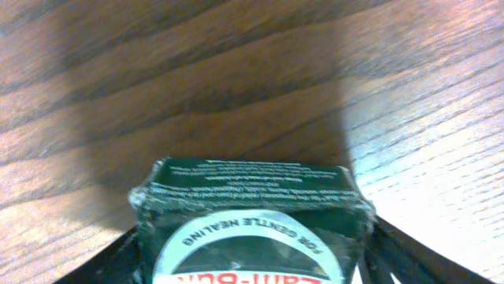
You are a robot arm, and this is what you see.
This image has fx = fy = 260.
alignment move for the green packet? Left 0.1 centimeters, up 2.5 centimeters.
